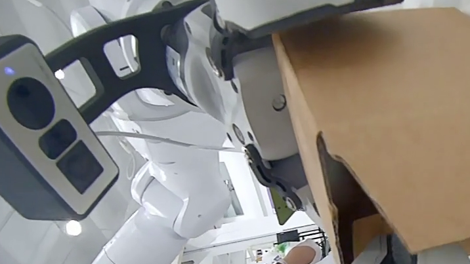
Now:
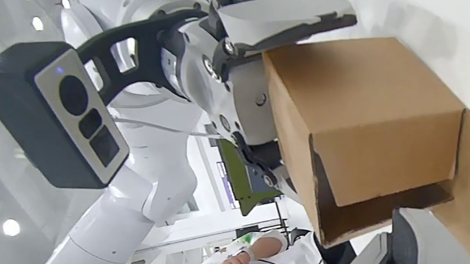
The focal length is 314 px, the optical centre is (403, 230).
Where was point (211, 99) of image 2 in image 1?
[222, 106]
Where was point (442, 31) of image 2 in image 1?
out of view
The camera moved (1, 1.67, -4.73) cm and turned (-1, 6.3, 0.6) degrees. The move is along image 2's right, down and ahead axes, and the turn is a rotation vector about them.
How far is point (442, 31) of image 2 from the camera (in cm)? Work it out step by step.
Match in image 1: out of view, so can't triangulate
Depth by eye ≈ 15.5 cm
